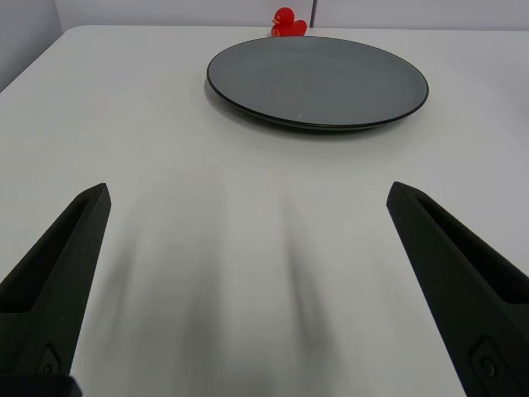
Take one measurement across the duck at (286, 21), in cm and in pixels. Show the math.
Actual span ~ 4.7 cm
Edges: (272, 21), (305, 21)
Span in the image = 305 - 272 = 33 px
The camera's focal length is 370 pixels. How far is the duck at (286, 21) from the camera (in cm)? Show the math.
Depth = focal length * actual span / span in the image = 370 * 4.7 / 33 = 52.7 cm
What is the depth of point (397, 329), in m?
0.200
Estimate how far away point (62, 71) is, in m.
0.451
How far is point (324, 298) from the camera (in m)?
0.214
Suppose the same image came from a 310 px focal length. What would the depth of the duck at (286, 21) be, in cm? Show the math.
Depth = focal length * actual span / span in the image = 310 * 4.7 / 33 = 44.2 cm
